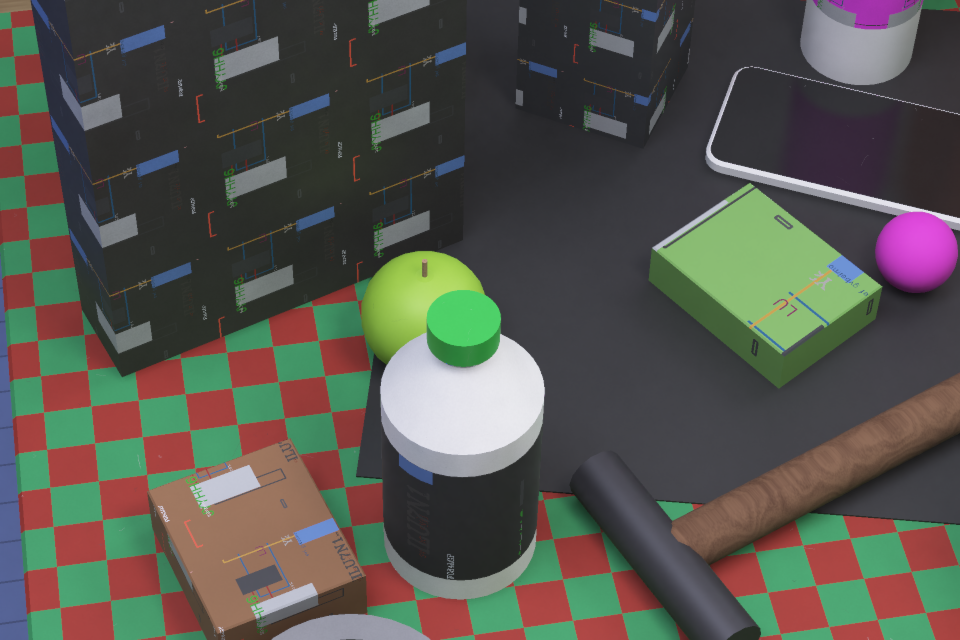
Give me the depth of the box at (764, 284).
Options: 0.554m | 1.176m
=> 1.176m
How much is the distance from the box at (764, 284) to the ball at (916, 252)?
Options: 0.075m | 0.035m | 0.023m | 0.051m
=> 0.075m
Is the ball at (916, 252) nearer the camera than the bottle at (461, 452) is?
Options: No | Yes
=> No
In this photo, does the spot at pixel (659, 275) lie less than 0.7m from the point the shot was taken from?
Options: Yes | No
=> No
